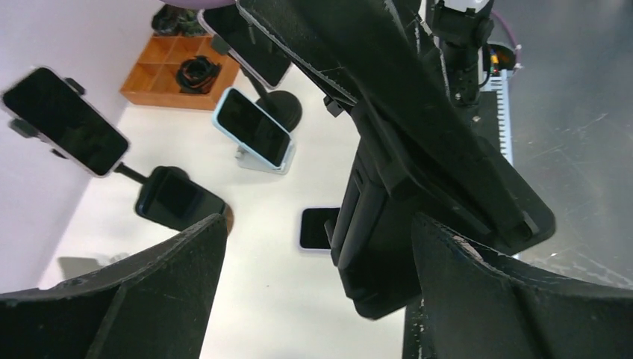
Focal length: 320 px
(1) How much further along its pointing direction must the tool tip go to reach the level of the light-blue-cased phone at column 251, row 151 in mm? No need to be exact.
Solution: around 295 mm
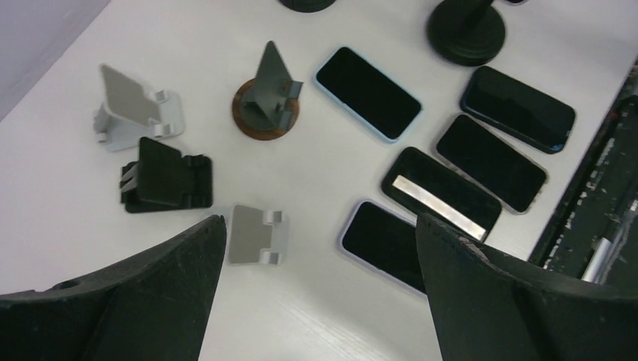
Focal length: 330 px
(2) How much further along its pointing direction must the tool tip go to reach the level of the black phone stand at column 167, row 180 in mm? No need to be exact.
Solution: around 156 mm
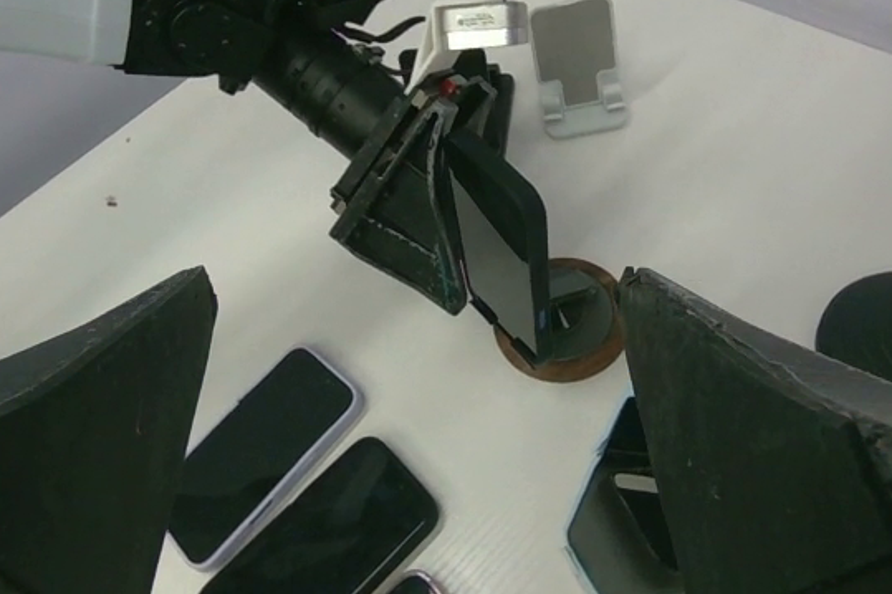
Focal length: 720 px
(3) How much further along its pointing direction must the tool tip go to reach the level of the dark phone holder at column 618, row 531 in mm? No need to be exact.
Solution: around 8 mm
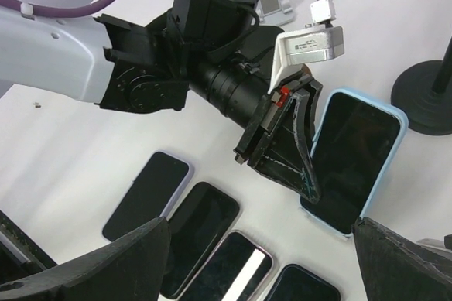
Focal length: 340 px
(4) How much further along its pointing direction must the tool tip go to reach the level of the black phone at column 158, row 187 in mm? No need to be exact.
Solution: around 217 mm
